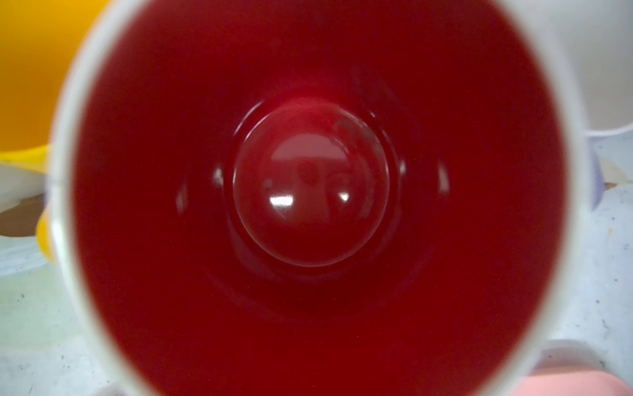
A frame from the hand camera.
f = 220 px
(1) The spot at (69, 339) is it farther from camera than the spot at (295, 373)?
Solution: Yes
(2) The spot at (296, 355) is it farther from camera than the spot at (59, 368)?
Solution: No
(3) The spot at (281, 339) is it farther from camera than the spot at (53, 334)?
Solution: No
(4) Find the real distance, not the image one, between the spot at (565, 322) and the spot at (296, 355).
Solution: About 22.5 cm
